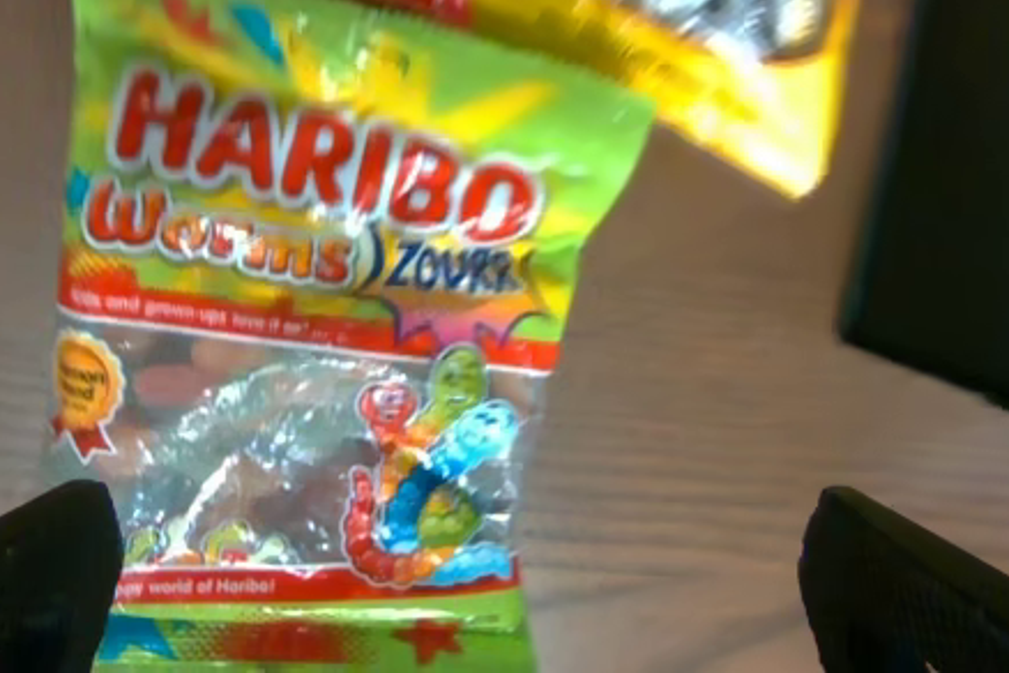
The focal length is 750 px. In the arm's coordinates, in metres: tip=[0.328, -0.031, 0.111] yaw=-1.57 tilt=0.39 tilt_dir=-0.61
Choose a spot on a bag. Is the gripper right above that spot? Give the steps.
Bag: pixel (323, 307)
Spot straight below the gripper: (360, 337)
Gap right in the picture: about -0.009 m
Gap up in the picture: about 0.008 m
Picture right, in the arm's axes = (cos(yaw), sin(yaw)) = (cos(-1.57), sin(-1.57)) = (0.001, -1.000)
Picture up, in the arm's axes = (-sin(yaw), cos(yaw)) = (1.000, 0.001)
Move = gap right * picture right + gap up * picture up = -0.009 * (0.001, -1.000) + 0.008 * (1.000, 0.001) = (0.008, 0.009) m
Goal = tip + move = (0.328, -0.031) + (0.008, 0.009) = (0.336, -0.022) m
Length of the move = sqrt(0.008^2 + 0.009^2) = 0.012 m
Lined up (within 0.02 m)? 0.012 < 0.02, so yes
